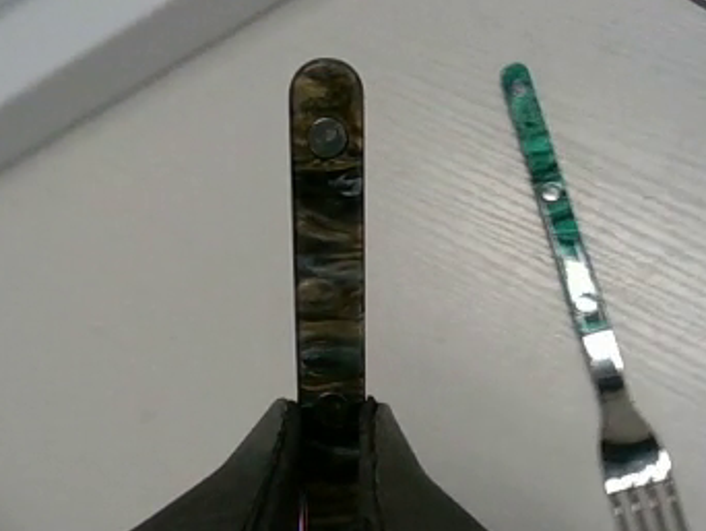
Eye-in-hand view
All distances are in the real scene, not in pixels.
- straight-line distance the point at (506, 85) to the point at (135, 298): 192 mm
- line length the point at (657, 228) to the loose fork near (560, 228): 37 mm
- the point at (492, 341)–the point at (430, 248) distance: 47 mm
- the loose fork near (560, 228) camera distance: 325 mm
- greater camera distance (the point at (492, 341), the point at (5, 40)): the point at (5, 40)
- further back: the point at (114, 145) or the point at (506, 85): the point at (114, 145)
- camera depth of the point at (430, 248): 343 mm
